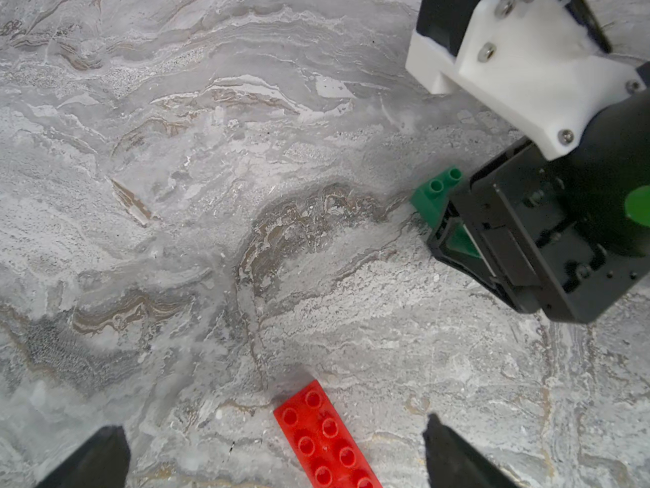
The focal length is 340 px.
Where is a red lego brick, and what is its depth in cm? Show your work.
Location: (328, 453)
Opposite edges: (303, 468), (352, 439)
Size in the image = √((352 − 303)² + (468 − 439)²) = 57 px
Physical size ≈ 3.1 cm
Depth = focal length × physical size ÷ size in the image = 340 × 3.1 ÷ 57 = 18.5 cm
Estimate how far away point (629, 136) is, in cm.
11.2
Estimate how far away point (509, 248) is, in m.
0.146
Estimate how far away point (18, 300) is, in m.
0.246
